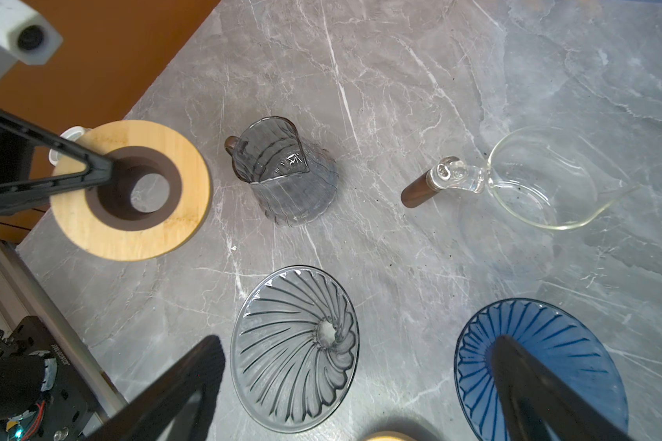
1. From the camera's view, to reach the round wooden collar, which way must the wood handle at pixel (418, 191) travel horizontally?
left
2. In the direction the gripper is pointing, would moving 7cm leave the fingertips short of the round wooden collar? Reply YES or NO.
YES
